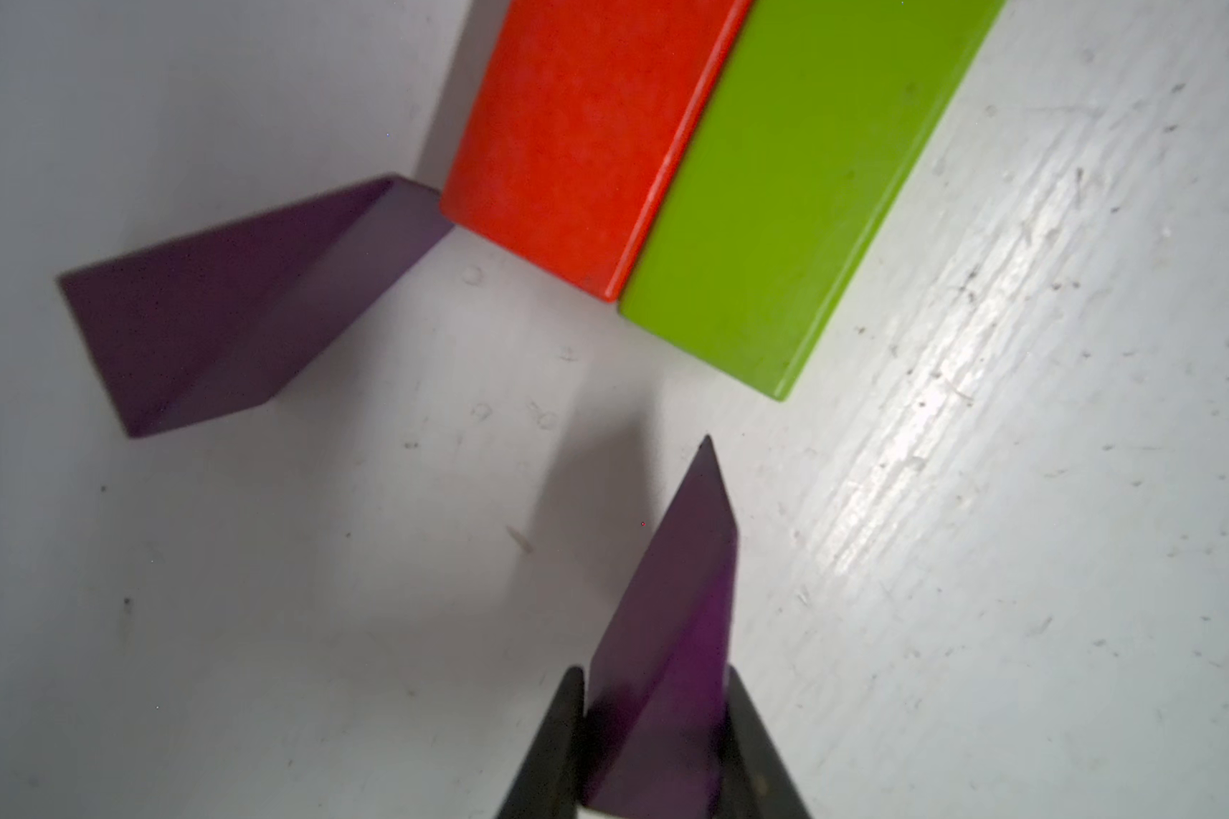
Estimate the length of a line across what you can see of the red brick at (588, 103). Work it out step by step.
Actual span ≈ 2.9 cm
Opposite edges: (490, 59), (685, 148)
Span in pixels = √((685 - 490)² + (148 - 59)²) = 214 px
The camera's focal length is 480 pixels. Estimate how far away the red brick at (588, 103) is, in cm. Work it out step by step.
Distance = focal length × actual span / span in pixels = 480 × 2.9 / 214 = 6.5 cm
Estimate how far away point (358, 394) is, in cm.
10.8
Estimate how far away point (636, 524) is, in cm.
11.2
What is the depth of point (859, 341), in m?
0.100
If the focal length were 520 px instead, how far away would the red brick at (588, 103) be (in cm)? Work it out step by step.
Distance = focal length × actual span / span in pixels = 520 × 2.9 / 214 = 7.0 cm
